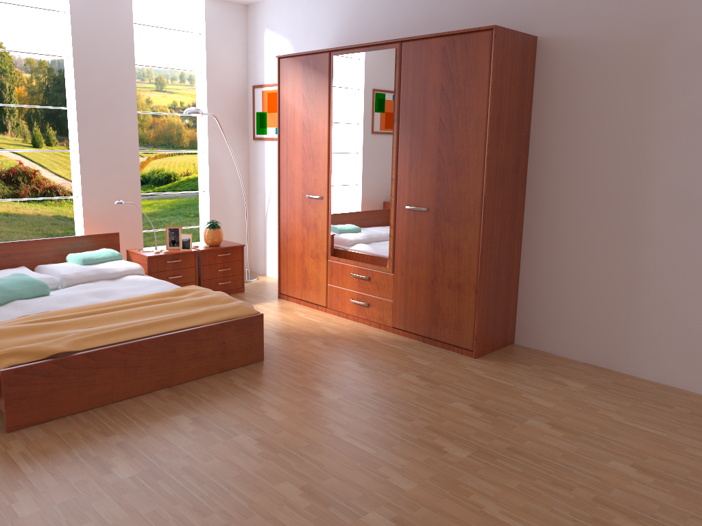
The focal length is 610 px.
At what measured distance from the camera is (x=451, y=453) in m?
2.64

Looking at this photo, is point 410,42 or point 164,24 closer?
point 410,42

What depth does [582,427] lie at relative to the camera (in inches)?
115

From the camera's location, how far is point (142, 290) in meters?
4.16

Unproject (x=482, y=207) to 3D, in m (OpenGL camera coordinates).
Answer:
(0.79, 0.33, -3.65)

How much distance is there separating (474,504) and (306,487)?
0.64 meters

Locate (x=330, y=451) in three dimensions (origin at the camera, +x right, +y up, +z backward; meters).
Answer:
(-0.09, -0.82, -2.64)

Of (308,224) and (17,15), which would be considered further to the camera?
(17,15)

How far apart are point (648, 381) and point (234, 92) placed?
4339 mm

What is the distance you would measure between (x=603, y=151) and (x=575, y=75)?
1.61ft

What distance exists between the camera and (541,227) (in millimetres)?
3901

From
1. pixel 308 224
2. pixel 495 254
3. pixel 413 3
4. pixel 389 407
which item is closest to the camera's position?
pixel 389 407

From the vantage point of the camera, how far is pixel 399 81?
4.00m

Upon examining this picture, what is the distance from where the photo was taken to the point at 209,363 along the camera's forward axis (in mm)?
3442

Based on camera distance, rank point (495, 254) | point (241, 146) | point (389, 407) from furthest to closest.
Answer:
1. point (241, 146)
2. point (495, 254)
3. point (389, 407)

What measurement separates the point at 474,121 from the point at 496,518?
89.9 inches

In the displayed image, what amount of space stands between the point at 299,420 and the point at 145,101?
17.8 ft

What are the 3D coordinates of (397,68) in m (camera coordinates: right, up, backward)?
(0.30, 1.28, -4.00)

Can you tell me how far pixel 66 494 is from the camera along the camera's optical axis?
89.5 inches

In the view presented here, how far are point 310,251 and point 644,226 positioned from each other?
7.97ft

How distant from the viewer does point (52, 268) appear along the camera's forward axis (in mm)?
4372

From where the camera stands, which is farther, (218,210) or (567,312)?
(218,210)

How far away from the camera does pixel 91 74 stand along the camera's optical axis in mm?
4889
